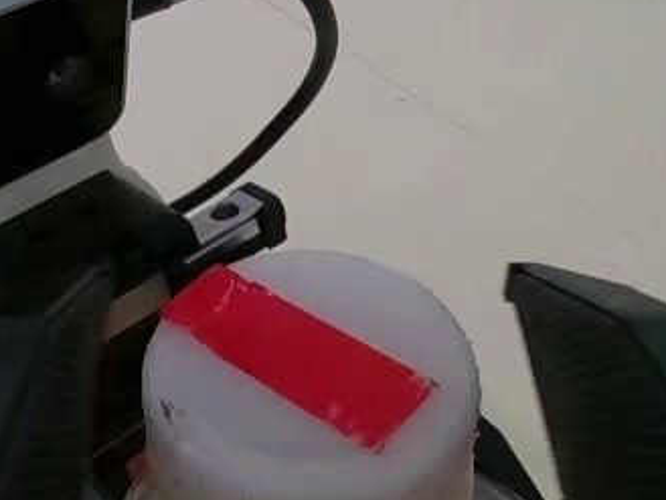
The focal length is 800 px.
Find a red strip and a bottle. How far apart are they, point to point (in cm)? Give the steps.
Red strip: pixel (349, 385), depth ≈ 9.0 cm
Bottle: pixel (308, 488), depth ≈ 8.3 cm
Offset in the image plane ≈ 1.1 cm
Depth offset = 9.0 - 8.3 = 0.7 cm
Distance = sqrt(offset in the image plane^2 + depth offset^2) = sqrt(1.1^2 + 0.7^2) = 1.3 cm
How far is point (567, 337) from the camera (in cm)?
8.7
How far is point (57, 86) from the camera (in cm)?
13.1
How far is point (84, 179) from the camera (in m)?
0.155
